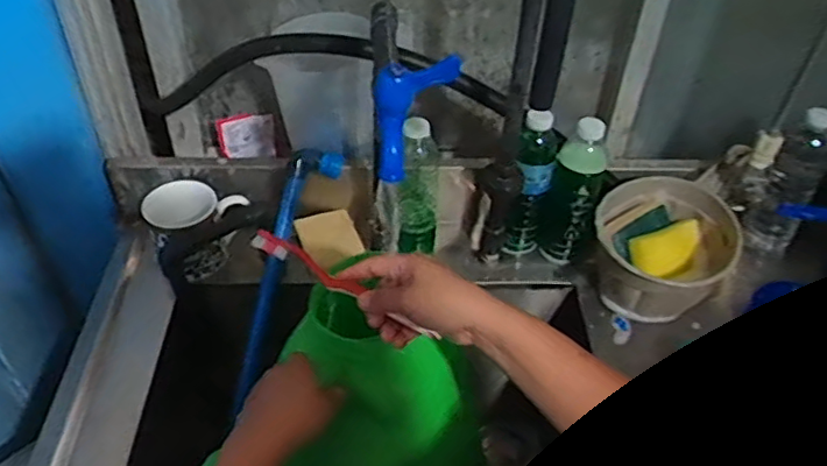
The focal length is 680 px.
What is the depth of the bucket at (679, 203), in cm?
88.8
